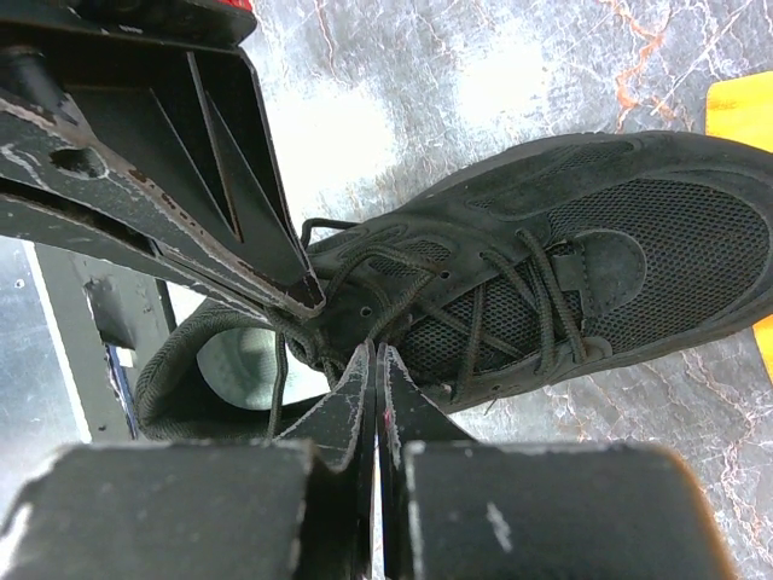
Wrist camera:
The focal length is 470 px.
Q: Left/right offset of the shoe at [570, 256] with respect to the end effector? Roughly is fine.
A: Roughly 7 centimetres to the right.
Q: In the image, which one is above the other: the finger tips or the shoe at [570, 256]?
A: In the image, the shoe at [570, 256] is above the finger tips.
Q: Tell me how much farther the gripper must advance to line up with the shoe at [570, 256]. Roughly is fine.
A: About 3 centimetres.
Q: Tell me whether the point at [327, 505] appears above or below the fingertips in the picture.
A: In the picture, the point at [327, 505] is below the fingertips.
